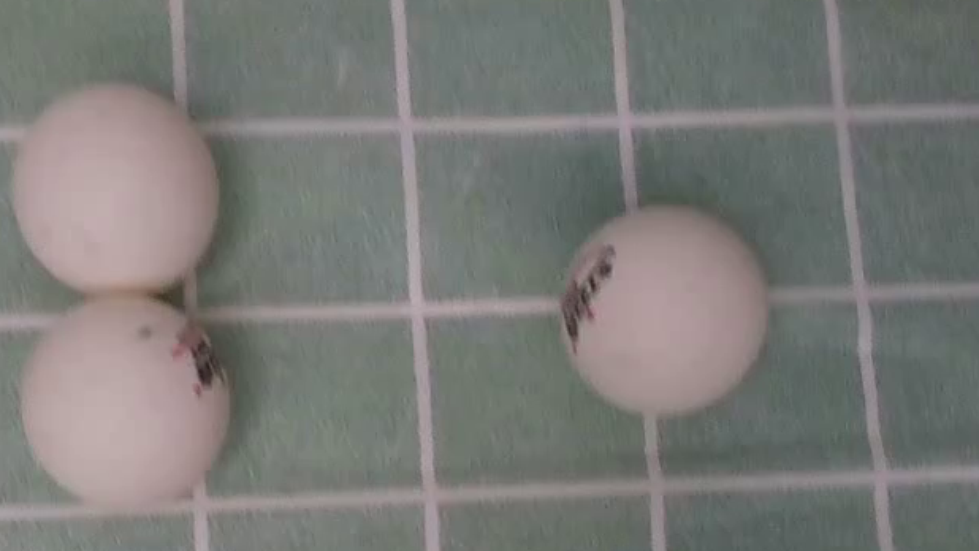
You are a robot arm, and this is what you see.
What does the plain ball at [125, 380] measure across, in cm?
3.9 cm.

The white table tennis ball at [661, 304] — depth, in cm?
26.7 cm.

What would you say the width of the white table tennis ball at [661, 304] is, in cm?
3.9 cm.

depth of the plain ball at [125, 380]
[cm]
25.9 cm.

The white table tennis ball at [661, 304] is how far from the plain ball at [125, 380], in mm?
100 mm.

